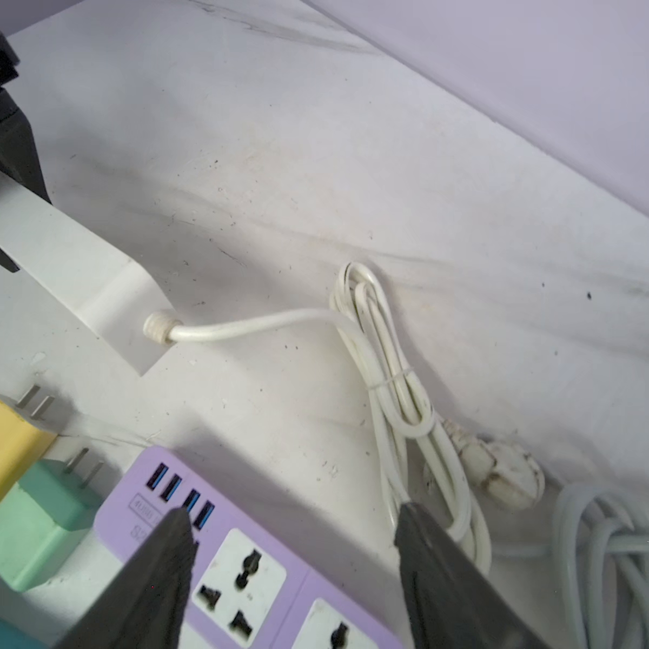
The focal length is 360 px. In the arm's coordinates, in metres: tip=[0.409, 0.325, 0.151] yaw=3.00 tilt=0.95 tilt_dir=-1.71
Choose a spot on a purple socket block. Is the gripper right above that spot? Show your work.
Purple socket block: pixel (134, 508)
Where the gripper would land: (296, 527)
Gap right in the image ≈ -0.084 m
Gap up in the image ≈ 0.007 m
Image right, in the arm's axes = (cos(yaw), sin(yaw)) = (cos(3.00), sin(3.00)) = (-0.990, 0.141)
Image up, in the arm's axes = (-sin(yaw), cos(yaw)) = (-0.141, -0.990)
Move = gap right · image right + gap up · image up = -0.084 · (-0.990, 0.141) + 0.007 · (-0.141, -0.990) = (0.082, -0.019) m
Target = tip + move = (0.409, 0.325) + (0.082, -0.019) = (0.491, 0.306) m
Distance to move = √(0.082² + (-0.019)²) = 0.084 m
Lined up (within 0.02 m)? 0.084 ≥ 0.02, so no
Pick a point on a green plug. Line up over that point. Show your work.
Green plug: pixel (40, 521)
Where the gripper would land: (296, 527)
Gap right in the image ≈ -0.133 m
Gap up in the image ≈ 0.001 m
Image right, in the arm's axes = (cos(yaw), sin(yaw)) = (cos(3.00), sin(3.00)) = (-0.990, 0.141)
Image up, in the arm's axes = (-sin(yaw), cos(yaw)) = (-0.141, -0.990)
Move = gap right · image right + gap up · image up = -0.133 · (-0.990, 0.141) + 0.001 · (-0.141, -0.990) = (0.132, -0.020) m
Target = tip + move = (0.409, 0.325) + (0.132, -0.020) = (0.541, 0.305) m
Distance to move = √(0.132² + (-0.020)²) = 0.134 m
Lined up before the move (within 0.02 m)? 0.134 ≥ 0.02, so no
